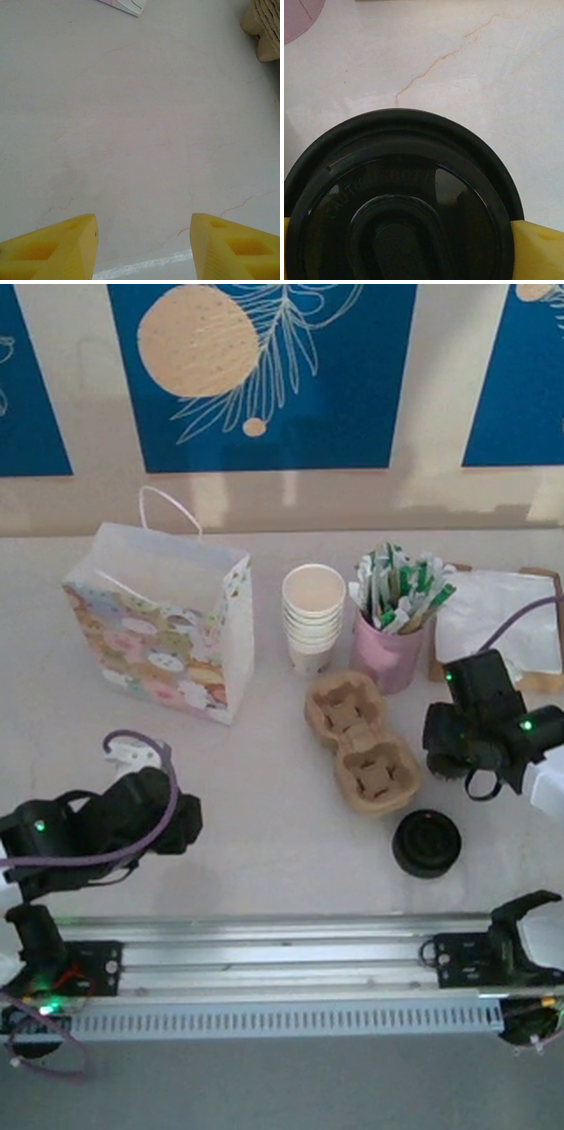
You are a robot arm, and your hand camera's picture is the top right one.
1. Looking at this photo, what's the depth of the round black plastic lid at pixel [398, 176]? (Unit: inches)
3.3 in
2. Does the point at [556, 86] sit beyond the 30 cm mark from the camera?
no
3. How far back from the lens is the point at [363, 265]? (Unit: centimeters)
8.4 cm
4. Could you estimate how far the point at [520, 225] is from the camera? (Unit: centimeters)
8.9 cm
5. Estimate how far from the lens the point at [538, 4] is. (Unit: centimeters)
23.5 cm
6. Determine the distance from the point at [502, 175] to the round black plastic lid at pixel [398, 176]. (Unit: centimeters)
3.7 cm
